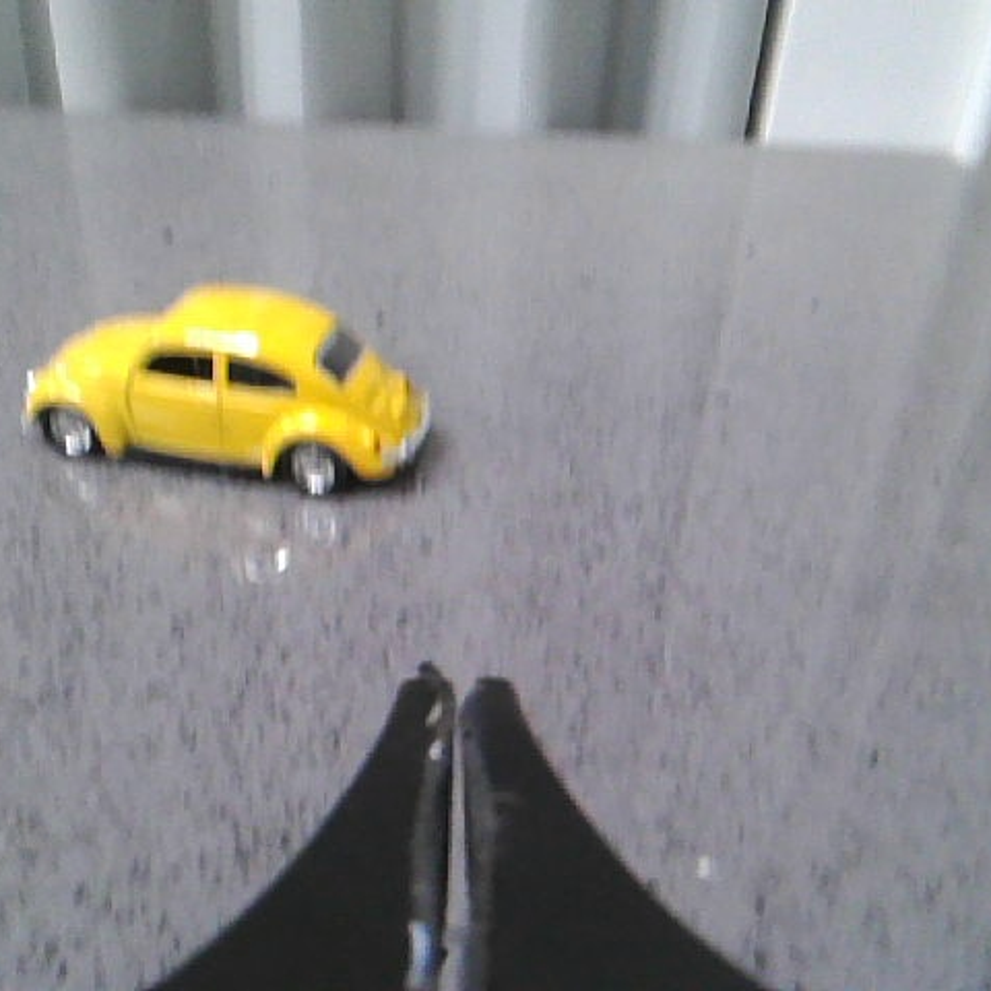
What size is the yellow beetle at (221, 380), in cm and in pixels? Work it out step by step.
Real size ≈ 10.5 cm
Edge pixels: (56, 353), (429, 414)
Size in pixels = √((429 − 56)² + (414 − 353)²) = 378 px
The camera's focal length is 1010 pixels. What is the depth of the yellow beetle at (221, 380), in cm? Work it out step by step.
Depth = focal length × real size ÷ size in pixels = 1010 × 10.5 ÷ 378 = 28.1 cm
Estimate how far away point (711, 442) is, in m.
0.304
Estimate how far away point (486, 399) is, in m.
0.324
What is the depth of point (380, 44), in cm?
61.5
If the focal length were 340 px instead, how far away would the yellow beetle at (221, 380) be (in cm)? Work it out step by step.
Depth = focal length × real size ÷ size in pixels = 340 × 10.5 ÷ 378 = 9.4 cm
